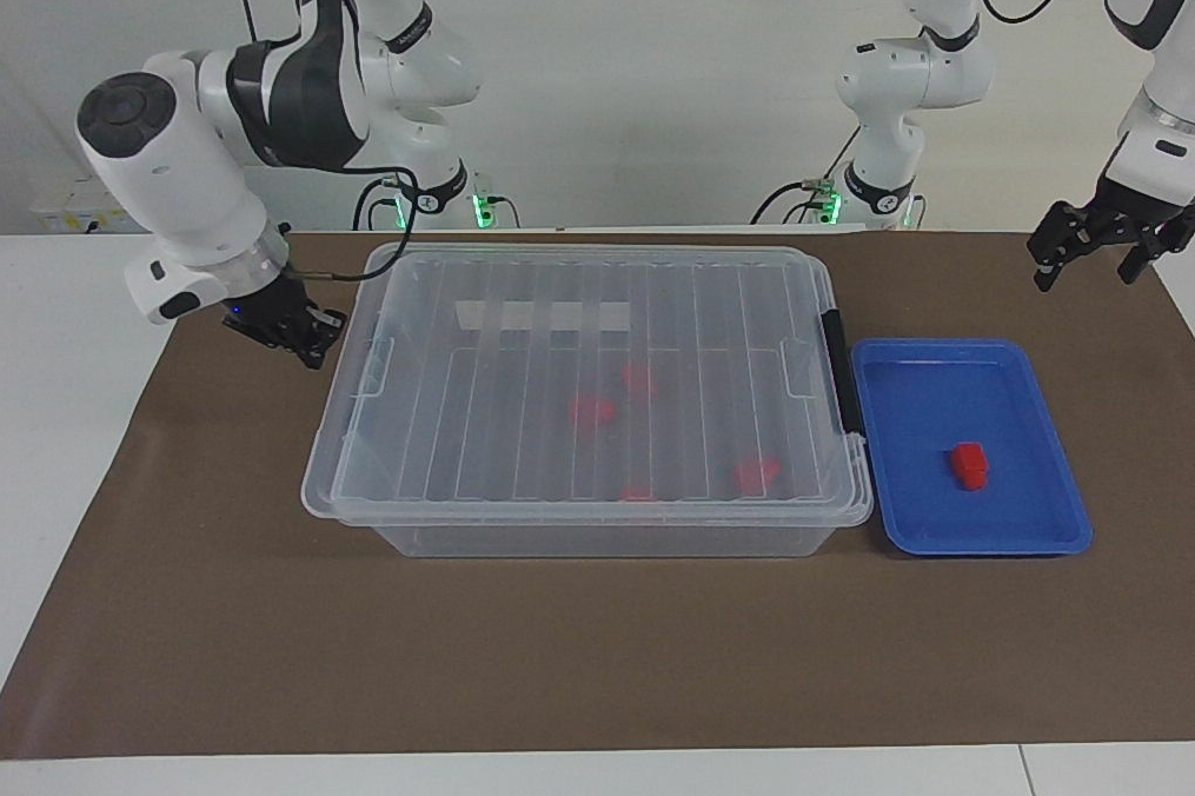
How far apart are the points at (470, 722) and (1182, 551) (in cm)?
90.7
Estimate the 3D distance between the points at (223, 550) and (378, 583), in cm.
20.7
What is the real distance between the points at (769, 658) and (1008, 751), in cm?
27.0
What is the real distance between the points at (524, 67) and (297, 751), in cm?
141.8
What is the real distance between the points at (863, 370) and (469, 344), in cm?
56.3
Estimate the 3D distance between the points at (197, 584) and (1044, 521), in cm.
107.1
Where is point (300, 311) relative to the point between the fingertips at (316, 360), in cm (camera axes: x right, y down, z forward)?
3.6, -4.7, -10.8
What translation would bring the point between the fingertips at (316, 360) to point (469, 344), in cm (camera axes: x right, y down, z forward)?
15.8, -2.1, 5.8
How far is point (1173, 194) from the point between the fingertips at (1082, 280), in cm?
20.2
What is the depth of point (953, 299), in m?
1.17
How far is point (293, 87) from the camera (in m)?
0.58
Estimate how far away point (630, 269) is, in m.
0.96
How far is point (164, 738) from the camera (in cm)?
78.1
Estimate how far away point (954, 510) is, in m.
0.95
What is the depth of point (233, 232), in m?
0.59
